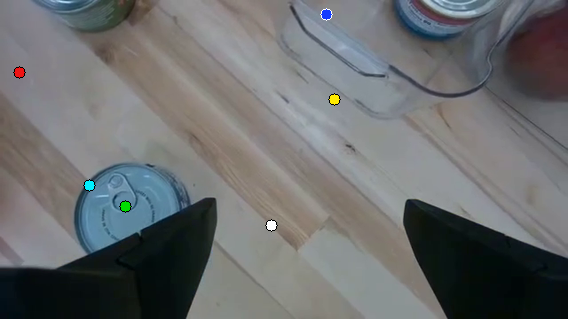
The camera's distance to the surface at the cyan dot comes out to 233 millimeters.
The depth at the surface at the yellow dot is 271 millimeters.
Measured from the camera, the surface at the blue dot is 278 millimeters away.
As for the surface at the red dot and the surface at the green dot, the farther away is the surface at the red dot.
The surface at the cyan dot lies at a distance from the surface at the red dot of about 149 millimeters.
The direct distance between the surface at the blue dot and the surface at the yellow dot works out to 85 millimeters.
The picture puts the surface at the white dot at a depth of 261 millimeters.
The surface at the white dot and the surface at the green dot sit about 122 millimeters from each other.
